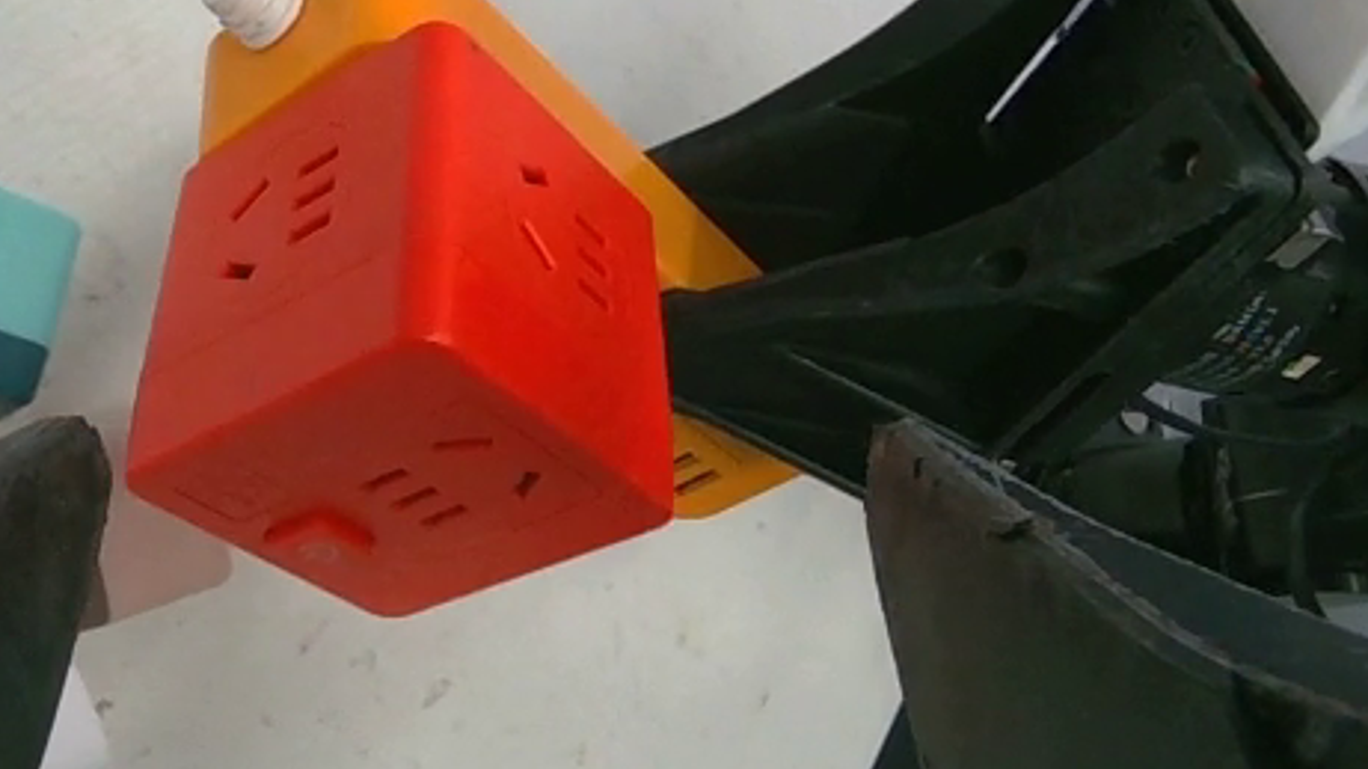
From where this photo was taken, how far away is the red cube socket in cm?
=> about 16.0cm
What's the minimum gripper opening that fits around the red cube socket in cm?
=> about 8.3cm
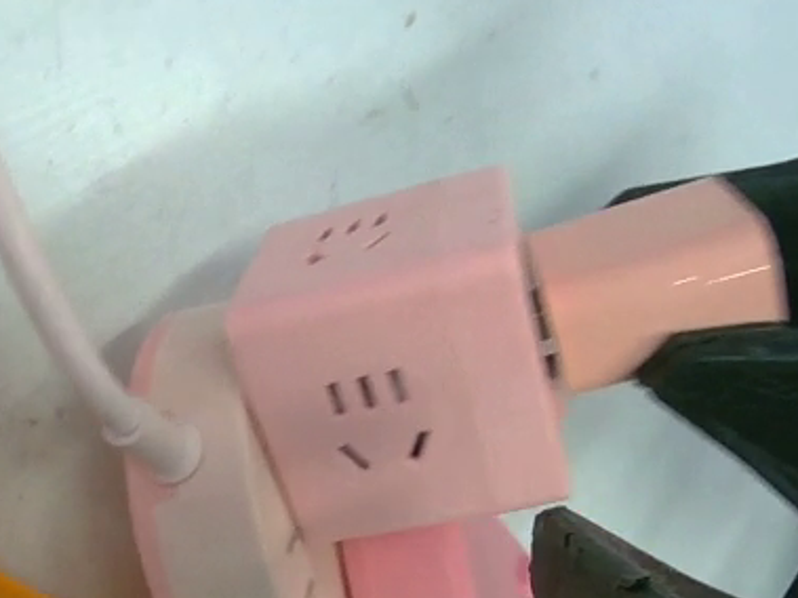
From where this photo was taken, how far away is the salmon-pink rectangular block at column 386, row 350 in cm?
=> about 17.4cm
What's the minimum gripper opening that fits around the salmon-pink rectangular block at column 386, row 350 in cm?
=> about 5.7cm
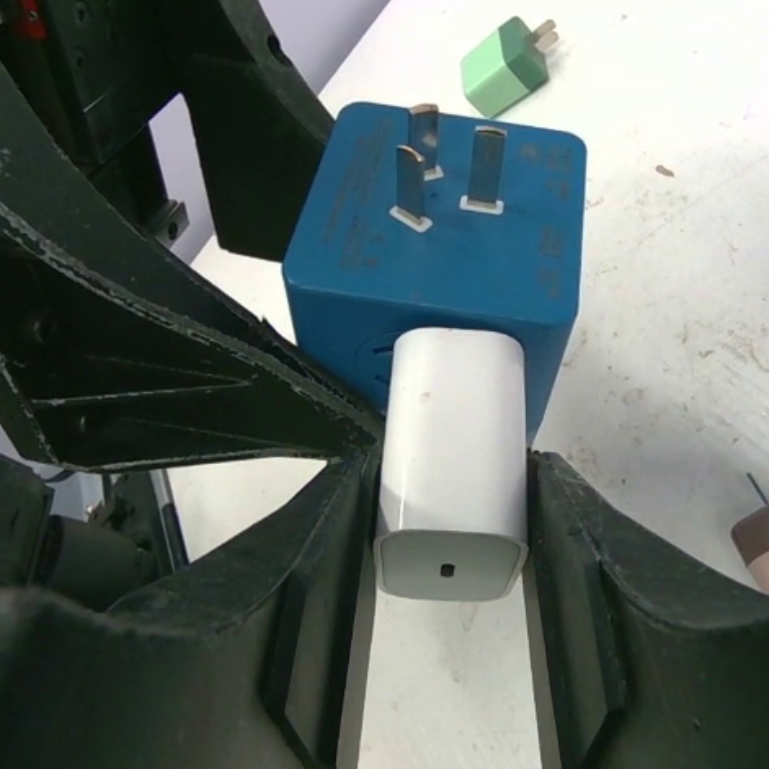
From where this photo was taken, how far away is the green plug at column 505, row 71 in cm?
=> about 40.4cm
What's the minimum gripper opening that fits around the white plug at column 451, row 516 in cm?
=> about 2.5cm
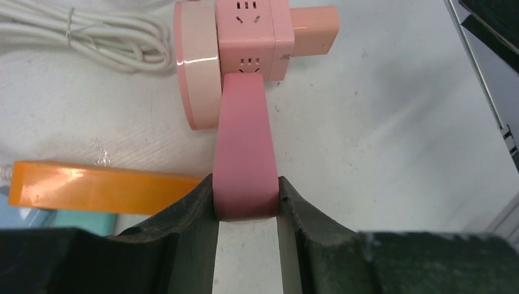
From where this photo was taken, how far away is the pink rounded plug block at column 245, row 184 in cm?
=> about 13.3cm
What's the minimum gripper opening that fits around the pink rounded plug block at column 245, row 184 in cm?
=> about 3.2cm
